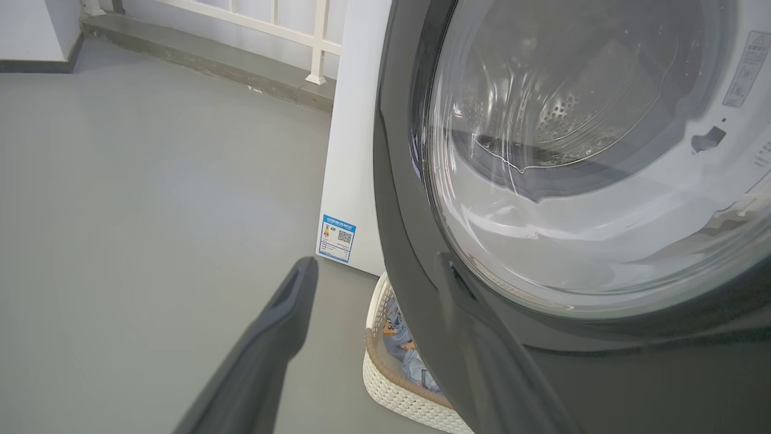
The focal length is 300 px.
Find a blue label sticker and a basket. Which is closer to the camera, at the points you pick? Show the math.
Blue label sticker: pixel (338, 231), depth ≈ 55.4 cm
Basket: pixel (400, 395), depth ≈ 37.1 cm
Compare the depths: 37.1 < 55.4
Answer: basket
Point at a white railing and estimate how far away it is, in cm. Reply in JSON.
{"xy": [314, 41], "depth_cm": 108.1}
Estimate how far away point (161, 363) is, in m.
0.414
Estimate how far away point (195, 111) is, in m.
0.958
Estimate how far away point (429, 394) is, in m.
0.342
